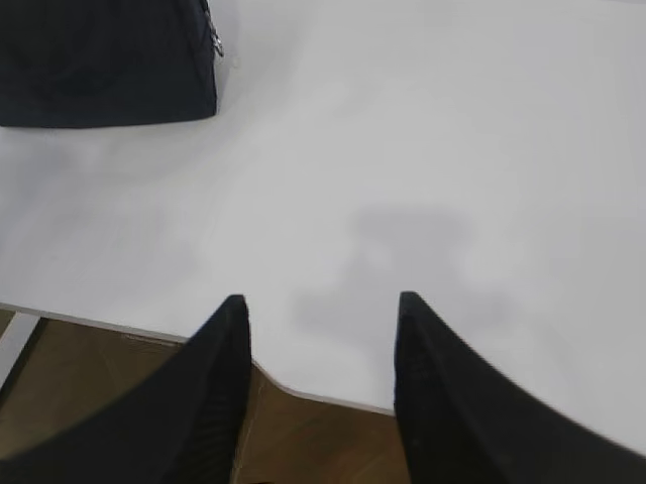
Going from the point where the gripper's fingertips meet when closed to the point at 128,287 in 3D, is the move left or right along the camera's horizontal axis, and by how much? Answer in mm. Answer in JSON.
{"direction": "left", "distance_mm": 169}

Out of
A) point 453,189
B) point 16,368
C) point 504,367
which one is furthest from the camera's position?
point 16,368

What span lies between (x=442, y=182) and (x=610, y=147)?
0.188 m

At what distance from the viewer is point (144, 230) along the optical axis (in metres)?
0.464

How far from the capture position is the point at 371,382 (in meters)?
0.387

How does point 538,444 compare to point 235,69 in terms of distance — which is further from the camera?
point 235,69

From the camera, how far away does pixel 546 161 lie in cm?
51.4

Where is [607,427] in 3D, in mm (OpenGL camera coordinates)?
(208, -150, -369)

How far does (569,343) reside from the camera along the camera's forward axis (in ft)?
1.325

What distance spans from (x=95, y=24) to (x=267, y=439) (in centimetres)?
102.8

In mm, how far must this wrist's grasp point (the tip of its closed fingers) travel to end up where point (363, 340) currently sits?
295

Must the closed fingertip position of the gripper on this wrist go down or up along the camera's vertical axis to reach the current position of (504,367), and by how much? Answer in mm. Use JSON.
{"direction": "down", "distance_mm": 88}

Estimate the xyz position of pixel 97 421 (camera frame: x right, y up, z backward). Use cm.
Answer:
(-3.2, -2.8, -7.0)

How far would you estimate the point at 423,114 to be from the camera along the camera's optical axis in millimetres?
553

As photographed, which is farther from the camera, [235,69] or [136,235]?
[235,69]

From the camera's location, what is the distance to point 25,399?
1.172m

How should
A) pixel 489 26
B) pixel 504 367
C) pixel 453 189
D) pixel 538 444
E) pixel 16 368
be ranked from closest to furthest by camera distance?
pixel 538 444, pixel 504 367, pixel 453 189, pixel 489 26, pixel 16 368

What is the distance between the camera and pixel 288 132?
53.7 centimetres

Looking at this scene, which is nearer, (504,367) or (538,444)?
(538,444)

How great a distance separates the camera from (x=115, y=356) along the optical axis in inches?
47.72

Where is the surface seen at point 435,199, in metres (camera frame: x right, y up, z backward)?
(0.108, 0.024, -0.486)

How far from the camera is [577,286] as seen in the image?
43.2 cm

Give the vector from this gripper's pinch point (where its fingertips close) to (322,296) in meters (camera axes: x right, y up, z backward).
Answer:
(-0.001, -0.038, -0.306)

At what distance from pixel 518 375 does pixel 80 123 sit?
0.483 meters

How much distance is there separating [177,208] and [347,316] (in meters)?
0.197

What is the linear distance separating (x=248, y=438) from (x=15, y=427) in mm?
533

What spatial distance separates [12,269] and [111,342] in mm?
872
